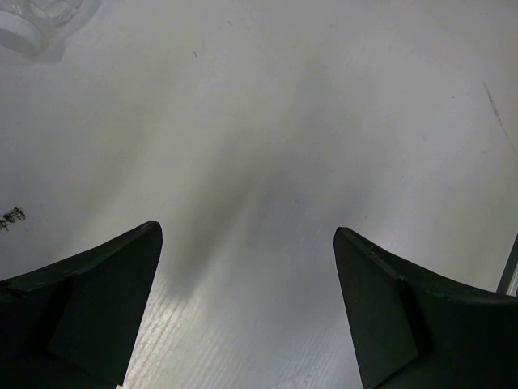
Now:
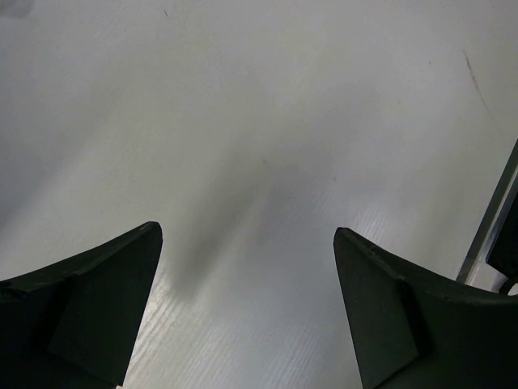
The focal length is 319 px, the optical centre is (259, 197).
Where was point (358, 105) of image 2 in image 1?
[386, 142]
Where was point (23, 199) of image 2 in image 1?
[60, 247]
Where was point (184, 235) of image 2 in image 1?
[221, 279]
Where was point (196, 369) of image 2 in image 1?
out of view
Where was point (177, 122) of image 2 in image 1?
[210, 164]
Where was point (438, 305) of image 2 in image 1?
on the gripper
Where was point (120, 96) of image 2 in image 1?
[153, 139]
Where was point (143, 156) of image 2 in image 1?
[178, 199]
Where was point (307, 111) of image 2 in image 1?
[337, 149]
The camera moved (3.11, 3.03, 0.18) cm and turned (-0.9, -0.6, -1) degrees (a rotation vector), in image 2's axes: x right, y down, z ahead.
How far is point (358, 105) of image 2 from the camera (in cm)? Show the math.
In image 1: (386, 142)
Lens distortion: small
Without the rotation = (386, 142) rotated by (0.9, 0.6, 1) degrees = (391, 139)
Parallax in y = 139 - 105 = 34 px
Pixels from centre = 139 - 197 = -58 px
Depth = (focal length × move down - pixels from centre × move ahead) / parallax = (319 × 3.03 - (-58) × 0.18) / 34 = (966.57 - (-10.44)) / 34 = 977.01 / 34 = 28.7 cm
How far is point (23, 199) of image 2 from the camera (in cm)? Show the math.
In image 1: (60, 247)
Lens distortion: small
Without the rotation = (60, 247) rotated by (0.9, 0.6, 1) degrees = (64, 238)
Parallax in x = 64 - 23 = 41 px
Pixels from centre = 64 - 259 = -195 px
Depth = (focal length × move right - pixels from centre × move ahead) / parallax = (319 × 3.11 - (-195) × 0.18) / 41 = (992.09 - (-35.1)) / 41 = 1027.19 / 41 = 25.1 cm
